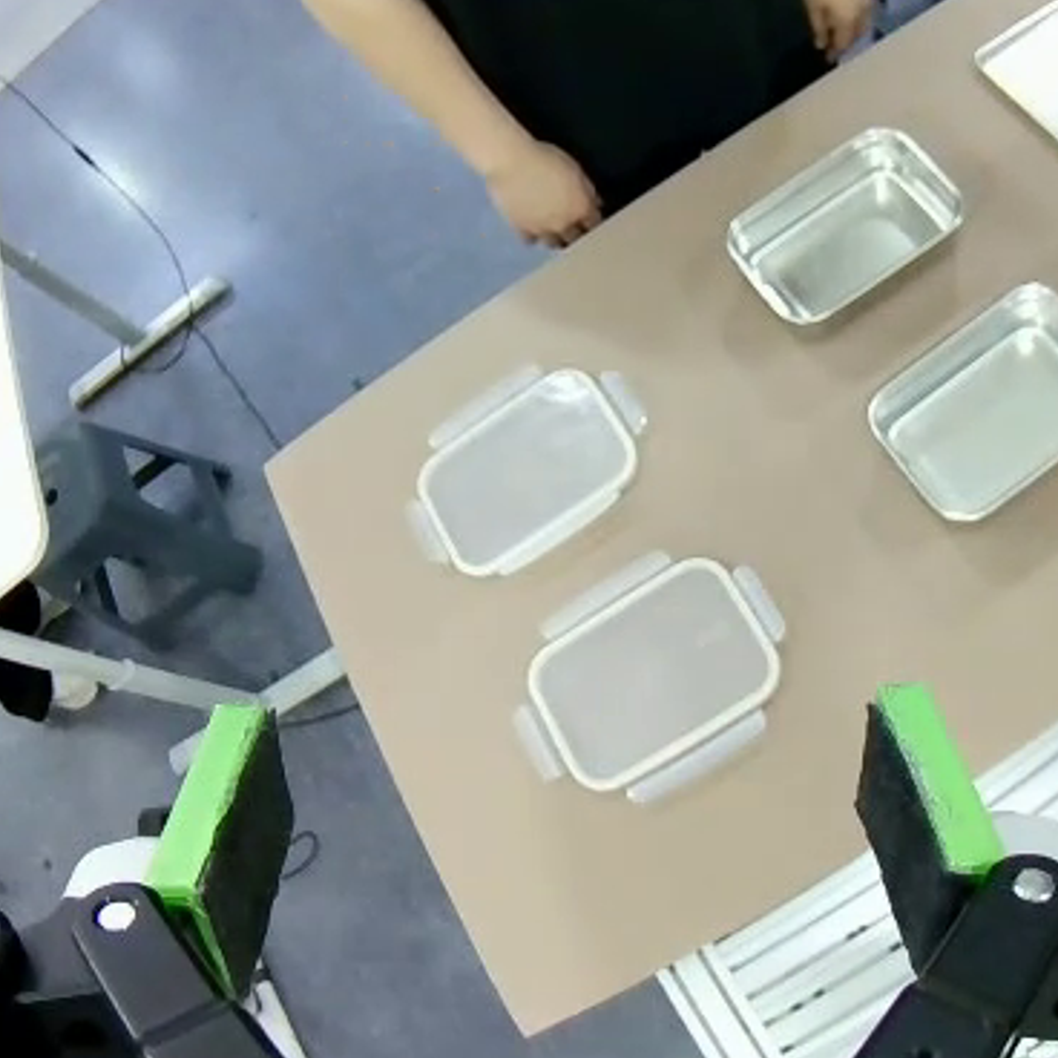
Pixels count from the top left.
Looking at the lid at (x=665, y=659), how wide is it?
I'd say 20.6 cm.
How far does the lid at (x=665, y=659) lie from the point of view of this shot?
81.3 cm or so.
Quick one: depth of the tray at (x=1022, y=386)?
79.1 cm from the camera.
